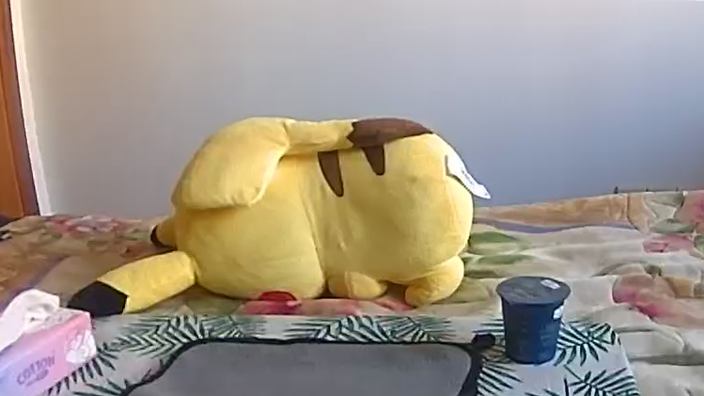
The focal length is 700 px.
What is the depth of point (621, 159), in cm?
177.9
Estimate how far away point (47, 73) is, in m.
1.93
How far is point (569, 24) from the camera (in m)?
1.67
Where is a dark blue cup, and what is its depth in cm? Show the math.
Location: (529, 299)
Edge pixels: (533, 277), (533, 363)
Span in the image = 363 − 277 = 86 px
Physical span ≈ 8.1 cm
Distance from the camera = focal length × physical span ÷ span in the image = 700 × 8.1 ÷ 86 = 65.9 cm
